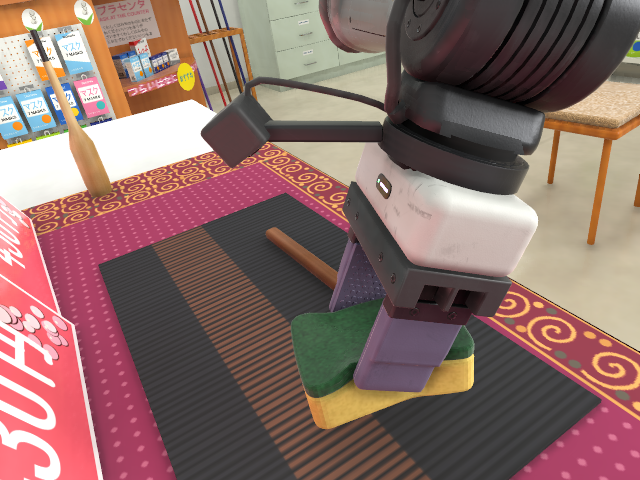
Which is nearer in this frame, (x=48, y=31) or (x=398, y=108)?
(x=398, y=108)

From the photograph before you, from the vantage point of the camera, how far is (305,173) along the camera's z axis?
0.69 m

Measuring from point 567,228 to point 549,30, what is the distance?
1747mm

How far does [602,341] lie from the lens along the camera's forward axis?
344 mm

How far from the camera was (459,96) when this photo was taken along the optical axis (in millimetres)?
191

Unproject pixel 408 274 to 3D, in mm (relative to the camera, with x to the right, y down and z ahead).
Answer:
(37, 14, 192)

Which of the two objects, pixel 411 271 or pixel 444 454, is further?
pixel 444 454

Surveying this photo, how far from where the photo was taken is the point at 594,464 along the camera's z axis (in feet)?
0.88

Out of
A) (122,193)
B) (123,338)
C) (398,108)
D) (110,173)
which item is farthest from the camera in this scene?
(110,173)

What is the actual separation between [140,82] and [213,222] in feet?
7.03

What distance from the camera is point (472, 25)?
162 millimetres

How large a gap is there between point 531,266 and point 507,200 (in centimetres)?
149.4

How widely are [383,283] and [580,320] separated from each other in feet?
0.78

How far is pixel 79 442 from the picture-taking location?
0.31m

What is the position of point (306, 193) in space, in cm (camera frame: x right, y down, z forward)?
(-1.8, -6.3, 63.1)

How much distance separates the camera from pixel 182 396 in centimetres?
35.2

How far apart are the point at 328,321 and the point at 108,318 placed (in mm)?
274

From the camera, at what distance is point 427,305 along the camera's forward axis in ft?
0.70

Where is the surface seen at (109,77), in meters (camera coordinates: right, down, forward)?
(-1.046, -0.808, 2.312)

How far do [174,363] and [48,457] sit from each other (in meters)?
0.12

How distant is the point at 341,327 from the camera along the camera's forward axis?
276 mm

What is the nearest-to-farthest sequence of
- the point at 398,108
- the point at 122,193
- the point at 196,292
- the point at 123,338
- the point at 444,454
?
the point at 398,108, the point at 444,454, the point at 123,338, the point at 196,292, the point at 122,193
